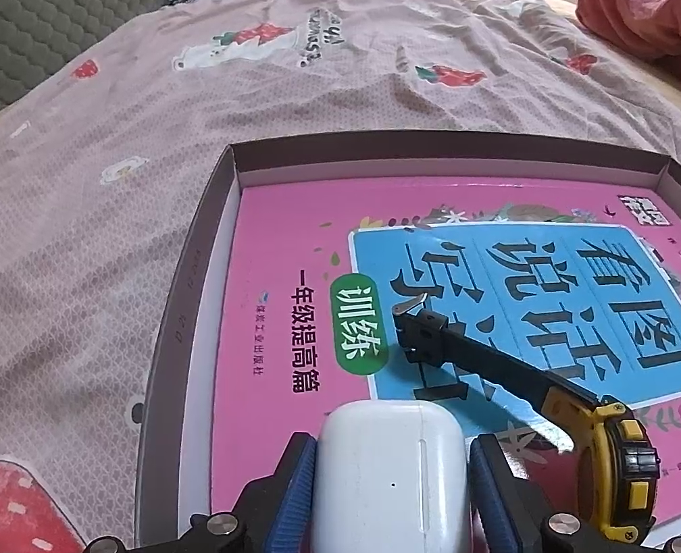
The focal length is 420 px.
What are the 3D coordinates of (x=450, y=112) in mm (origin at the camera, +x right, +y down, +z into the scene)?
(85, -137, 315)

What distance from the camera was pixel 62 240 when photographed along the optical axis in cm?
20.7

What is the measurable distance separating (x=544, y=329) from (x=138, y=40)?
2.177 ft

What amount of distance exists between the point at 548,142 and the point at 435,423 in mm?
205

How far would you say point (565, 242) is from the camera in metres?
0.198

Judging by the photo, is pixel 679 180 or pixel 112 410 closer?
pixel 112 410

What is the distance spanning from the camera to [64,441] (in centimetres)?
13.1

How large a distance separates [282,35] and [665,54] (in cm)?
78.0

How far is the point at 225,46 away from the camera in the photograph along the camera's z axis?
1.517 feet

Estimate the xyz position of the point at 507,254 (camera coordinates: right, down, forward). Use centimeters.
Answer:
(8.0, -1.2, 19.0)

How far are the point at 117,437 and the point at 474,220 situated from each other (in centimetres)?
19.5

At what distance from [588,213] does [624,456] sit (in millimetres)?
183

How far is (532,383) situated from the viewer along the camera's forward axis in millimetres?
116

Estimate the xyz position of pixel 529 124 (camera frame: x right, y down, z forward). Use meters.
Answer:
(0.154, -0.134, 0.312)

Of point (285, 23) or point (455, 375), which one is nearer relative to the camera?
point (455, 375)

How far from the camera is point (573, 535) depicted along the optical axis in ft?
0.191

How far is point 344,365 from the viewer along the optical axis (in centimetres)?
15.1

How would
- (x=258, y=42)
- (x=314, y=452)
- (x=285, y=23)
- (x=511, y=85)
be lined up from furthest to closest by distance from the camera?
(x=285, y=23) > (x=258, y=42) > (x=511, y=85) > (x=314, y=452)

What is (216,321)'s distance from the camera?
0.166 m

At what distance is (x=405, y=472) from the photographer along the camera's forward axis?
99mm

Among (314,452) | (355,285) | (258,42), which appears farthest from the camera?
(258,42)

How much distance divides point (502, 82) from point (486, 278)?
29.5cm
